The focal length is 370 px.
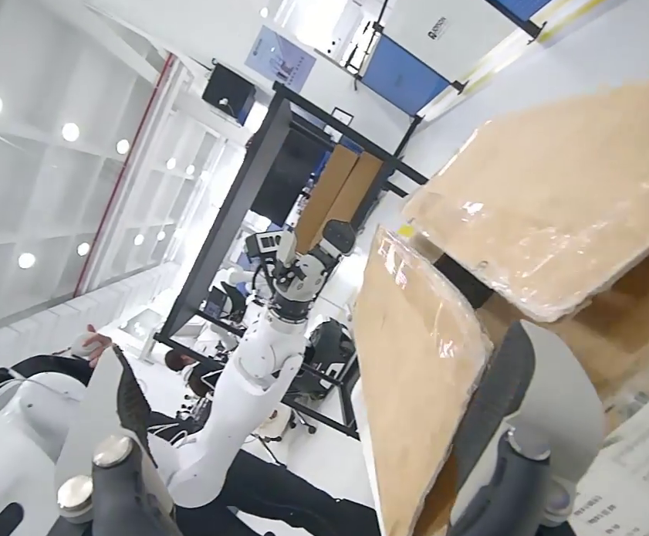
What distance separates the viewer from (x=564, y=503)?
0.249 feet

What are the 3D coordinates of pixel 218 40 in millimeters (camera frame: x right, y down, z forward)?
(-1085, -2255, 3987)

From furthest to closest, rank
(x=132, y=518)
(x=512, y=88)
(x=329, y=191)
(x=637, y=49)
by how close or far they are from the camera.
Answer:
(x=512, y=88), (x=637, y=49), (x=329, y=191), (x=132, y=518)

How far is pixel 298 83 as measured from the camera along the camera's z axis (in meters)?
4.067

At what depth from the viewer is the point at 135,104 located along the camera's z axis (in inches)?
221.48

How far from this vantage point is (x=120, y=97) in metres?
5.396

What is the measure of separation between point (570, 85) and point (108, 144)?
5.665 meters

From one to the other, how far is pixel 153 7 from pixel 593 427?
4.960 m

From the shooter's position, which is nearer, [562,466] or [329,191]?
[562,466]

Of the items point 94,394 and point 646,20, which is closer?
point 94,394

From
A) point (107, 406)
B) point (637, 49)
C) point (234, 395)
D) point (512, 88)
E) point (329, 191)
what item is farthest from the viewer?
point (512, 88)

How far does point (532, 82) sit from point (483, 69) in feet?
3.690

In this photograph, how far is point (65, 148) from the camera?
4831mm

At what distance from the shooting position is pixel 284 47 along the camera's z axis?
3995mm

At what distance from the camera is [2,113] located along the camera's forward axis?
155.26 inches

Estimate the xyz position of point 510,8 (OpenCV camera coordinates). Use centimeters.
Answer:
(126.4, -175.5, 263.9)

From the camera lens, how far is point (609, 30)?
1816mm

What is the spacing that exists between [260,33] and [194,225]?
3.331 meters

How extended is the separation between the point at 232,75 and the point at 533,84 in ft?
9.753

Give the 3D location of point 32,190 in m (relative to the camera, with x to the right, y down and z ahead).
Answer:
(-3.559, -0.911, 4.598)

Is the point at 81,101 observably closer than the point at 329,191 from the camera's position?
No

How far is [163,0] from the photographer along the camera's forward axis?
3897 mm

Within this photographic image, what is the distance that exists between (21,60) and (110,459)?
17.576ft
